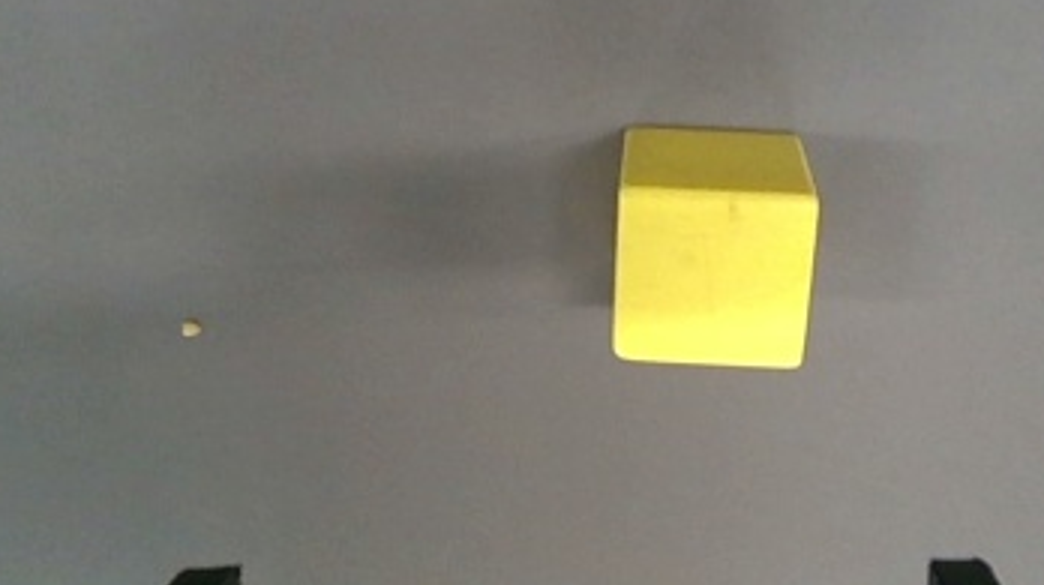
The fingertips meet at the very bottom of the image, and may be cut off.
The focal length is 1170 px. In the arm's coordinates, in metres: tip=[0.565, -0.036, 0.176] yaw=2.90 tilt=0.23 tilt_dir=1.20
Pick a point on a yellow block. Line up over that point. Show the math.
Yellow block: pixel (712, 202)
Spot straight below the gripper: (629, 236)
Offset right in the image ≈ 0.020 m
Offset up in the image ≈ 0.009 m
Image right, in the arm's axes = (cos(yaw), sin(yaw)) = (cos(2.90), sin(2.90)) = (-0.971, 0.239)
Image up, in the arm's axes = (-sin(yaw), cos(yaw)) = (-0.239, -0.971)
Move = offset right × image right + offset up × image up = 0.020 × (-0.971, 0.239) + 0.009 × (-0.239, -0.971) = (-0.022, -0.004) m
Goal = tip + move = (0.565, -0.036) + (-0.022, -0.004) = (0.543, -0.040) m
Length of the move = √((-0.022)² + (-0.004)²) = 0.022 m
Lined up to begin with (within 0.02 m)? 0.022 ≥ 0.02, so no
